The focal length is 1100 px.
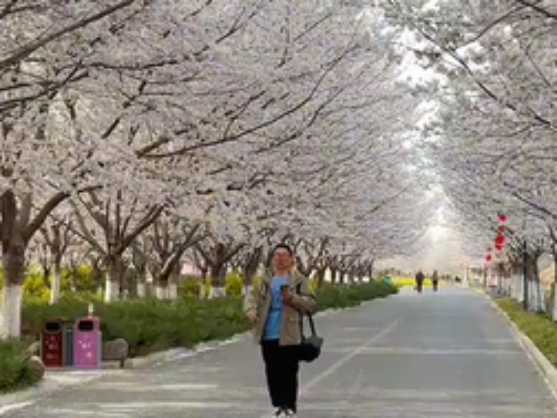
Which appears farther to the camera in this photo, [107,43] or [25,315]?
[25,315]

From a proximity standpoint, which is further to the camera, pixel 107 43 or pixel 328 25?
pixel 328 25

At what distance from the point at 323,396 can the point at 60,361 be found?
20.9 feet

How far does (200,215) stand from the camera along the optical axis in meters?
25.7

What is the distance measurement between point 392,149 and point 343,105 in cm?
1557

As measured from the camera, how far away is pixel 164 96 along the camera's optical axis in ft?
59.9

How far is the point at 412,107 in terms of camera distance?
1625 inches

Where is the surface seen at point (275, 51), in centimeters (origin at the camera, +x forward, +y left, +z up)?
(2122, 5, 302)

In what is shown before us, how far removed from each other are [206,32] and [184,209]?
29.6 ft

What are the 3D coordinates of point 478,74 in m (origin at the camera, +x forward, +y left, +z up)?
(16.67, -3.07, 2.08)

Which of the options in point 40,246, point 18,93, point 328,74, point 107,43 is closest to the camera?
point 107,43

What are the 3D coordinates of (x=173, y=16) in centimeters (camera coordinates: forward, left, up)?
(1497, 140, 259)

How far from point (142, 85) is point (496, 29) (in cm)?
541

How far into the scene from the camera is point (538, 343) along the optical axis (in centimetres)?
2565

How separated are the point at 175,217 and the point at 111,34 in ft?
57.7

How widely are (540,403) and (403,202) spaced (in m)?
53.8

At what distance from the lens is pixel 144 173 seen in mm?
21676

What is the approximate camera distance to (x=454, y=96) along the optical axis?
19.2 m

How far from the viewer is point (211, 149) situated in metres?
22.5

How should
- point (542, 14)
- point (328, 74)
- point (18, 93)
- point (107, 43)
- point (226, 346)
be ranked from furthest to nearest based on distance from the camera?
point (226, 346) > point (328, 74) > point (18, 93) > point (107, 43) > point (542, 14)

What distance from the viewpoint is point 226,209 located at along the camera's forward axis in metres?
25.4

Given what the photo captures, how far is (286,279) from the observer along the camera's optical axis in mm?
12223

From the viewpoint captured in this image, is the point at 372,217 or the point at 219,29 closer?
the point at 219,29
